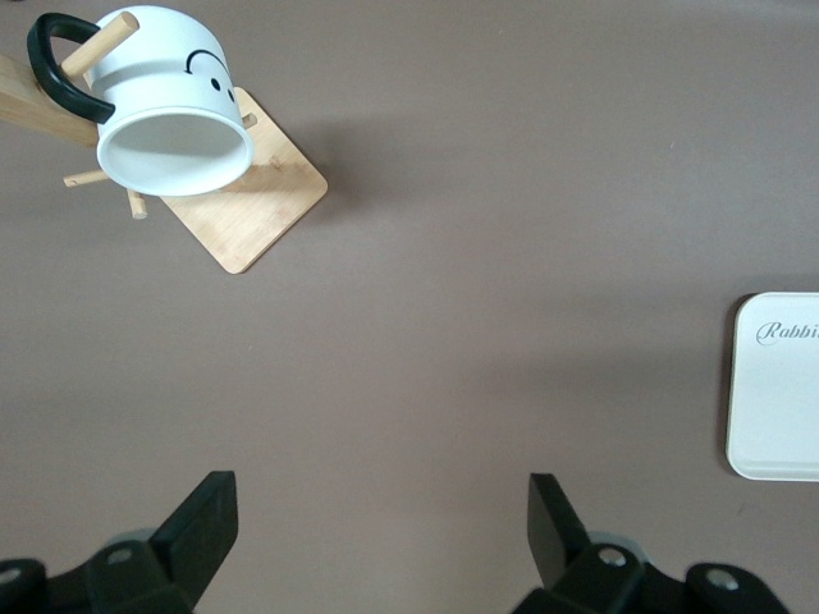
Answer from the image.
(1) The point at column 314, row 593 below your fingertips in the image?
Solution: yes
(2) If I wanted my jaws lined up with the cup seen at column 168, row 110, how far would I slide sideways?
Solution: left by 13.6 centimeters
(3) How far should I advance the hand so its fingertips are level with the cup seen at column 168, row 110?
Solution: approx. 14.3 centimeters
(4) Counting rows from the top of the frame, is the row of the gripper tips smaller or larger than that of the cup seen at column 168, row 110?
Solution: larger
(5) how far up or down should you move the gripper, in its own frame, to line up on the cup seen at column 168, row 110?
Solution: up by 17.0 centimeters
